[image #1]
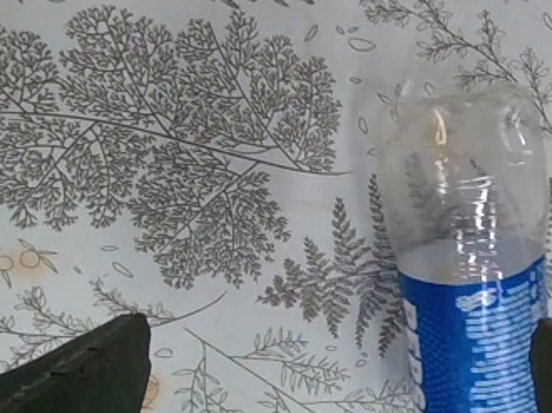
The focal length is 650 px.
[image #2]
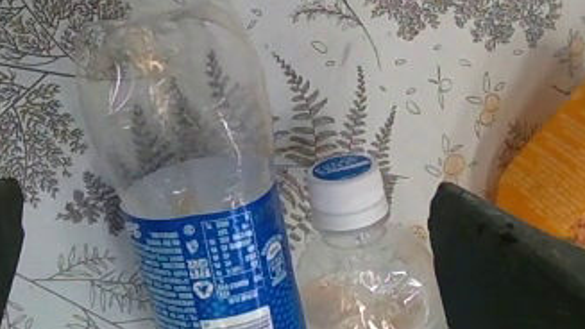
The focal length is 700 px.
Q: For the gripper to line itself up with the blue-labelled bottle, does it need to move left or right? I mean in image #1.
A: right
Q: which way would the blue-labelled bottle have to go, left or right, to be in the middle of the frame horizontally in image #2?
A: right
